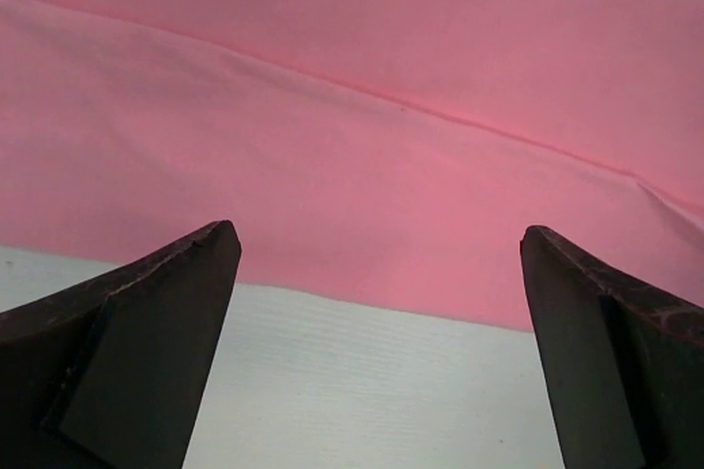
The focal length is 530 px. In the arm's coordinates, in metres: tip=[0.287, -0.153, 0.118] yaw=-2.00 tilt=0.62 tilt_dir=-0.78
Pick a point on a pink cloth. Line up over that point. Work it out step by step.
Pink cloth: pixel (404, 56)
Going straight down, the gripper lands at: (335, 148)
Offset right in the image ~ 0.032 m
Offset up in the image ~ 0.041 m
Image right, in the arm's axes = (cos(yaw), sin(yaw)) = (cos(-2.00), sin(-2.00)) = (-0.416, -0.909)
Image up, in the arm's axes = (-sin(yaw), cos(yaw)) = (0.909, -0.416)
Move = offset right * image right + offset up * image up = 0.032 * (-0.416, -0.909) + 0.041 * (0.909, -0.416) = (0.024, -0.046) m
Goal = tip + move = (0.287, -0.153) + (0.024, -0.046) = (0.311, -0.199) m
Length of the move = sqrt(0.024**2 + (-0.046)**2) = 0.052 m
Lined up already (within 0.02 m)? 0.052 >= 0.02, so no
